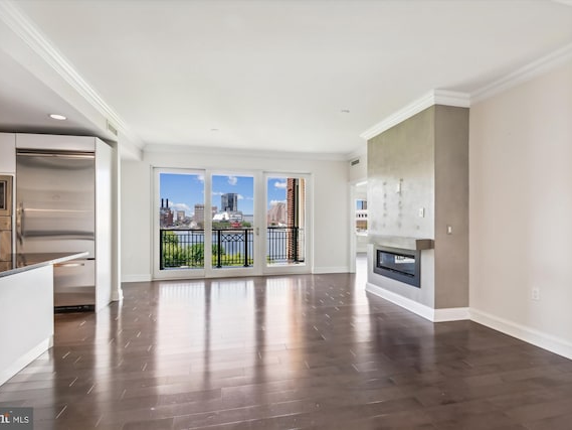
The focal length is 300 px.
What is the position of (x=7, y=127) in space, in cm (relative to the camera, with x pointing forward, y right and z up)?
(384, -356, 112)

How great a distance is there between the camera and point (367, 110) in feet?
13.7

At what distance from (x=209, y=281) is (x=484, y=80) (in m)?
5.45

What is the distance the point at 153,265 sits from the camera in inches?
247

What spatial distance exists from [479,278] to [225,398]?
3.26 m

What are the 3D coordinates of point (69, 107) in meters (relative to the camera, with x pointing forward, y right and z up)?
(3.15, -2.26, 1.13)

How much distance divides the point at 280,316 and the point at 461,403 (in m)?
2.23

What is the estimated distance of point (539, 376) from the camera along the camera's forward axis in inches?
95.4

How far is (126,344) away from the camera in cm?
302

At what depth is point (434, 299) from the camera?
12.2 feet

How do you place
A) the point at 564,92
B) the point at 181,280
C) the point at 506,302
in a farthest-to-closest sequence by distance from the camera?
1. the point at 181,280
2. the point at 506,302
3. the point at 564,92

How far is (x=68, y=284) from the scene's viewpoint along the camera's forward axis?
159 inches

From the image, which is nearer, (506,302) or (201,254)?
(506,302)

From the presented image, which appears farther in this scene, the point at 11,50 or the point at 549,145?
the point at 549,145

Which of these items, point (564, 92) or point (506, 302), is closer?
point (564, 92)

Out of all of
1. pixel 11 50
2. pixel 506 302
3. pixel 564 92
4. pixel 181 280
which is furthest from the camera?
pixel 181 280

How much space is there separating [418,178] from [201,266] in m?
4.69

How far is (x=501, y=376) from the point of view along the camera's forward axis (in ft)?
7.96

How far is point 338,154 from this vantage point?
711 cm

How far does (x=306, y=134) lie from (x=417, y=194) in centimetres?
229

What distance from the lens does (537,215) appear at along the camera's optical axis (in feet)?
9.84

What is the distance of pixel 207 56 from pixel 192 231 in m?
4.32

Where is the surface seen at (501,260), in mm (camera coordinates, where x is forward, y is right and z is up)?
(3413, 2431, -510)
